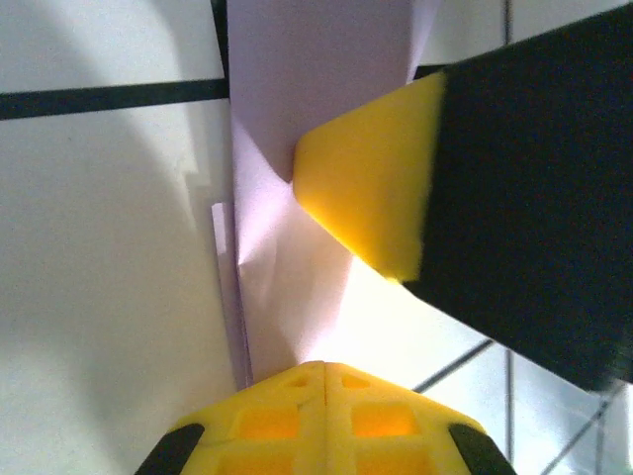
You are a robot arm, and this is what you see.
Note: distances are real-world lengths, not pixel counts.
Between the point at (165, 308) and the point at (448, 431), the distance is 58mm.
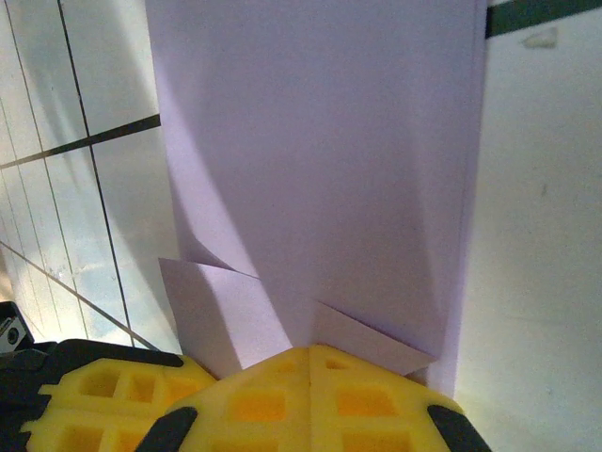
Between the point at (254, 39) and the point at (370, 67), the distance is 32mm.
